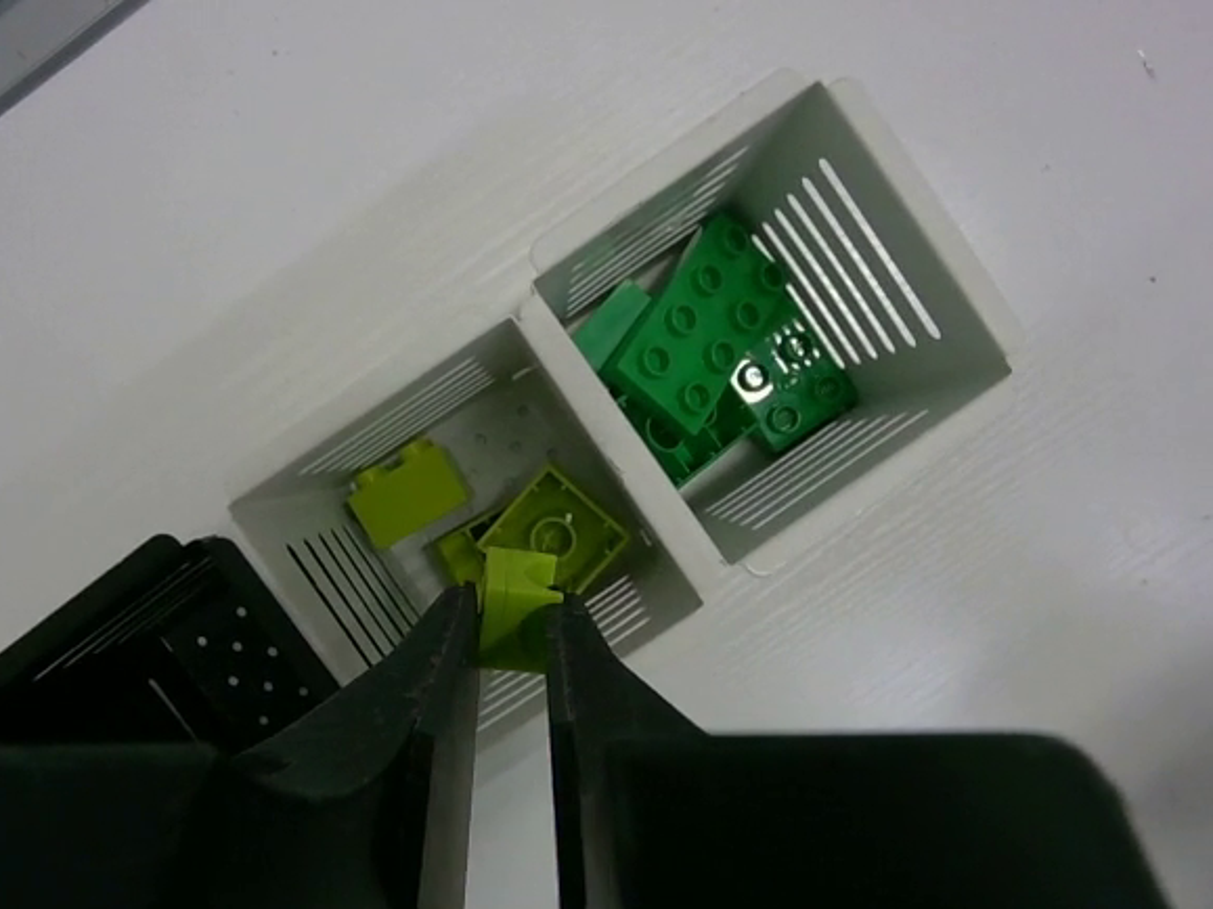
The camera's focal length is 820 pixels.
**How wide do my fingers need to spread to hold the yellow-green lego at (401, 497)? Round it. Write numbers in words.**
two centimetres

**Next: overall length of the yellow-green lego at (401, 497). Round it. Write numbers in words.**
three centimetres

**Depth estimate for the yellow-green lego at (401, 497), please. Round it. Write numbers in words.**
twenty-five centimetres

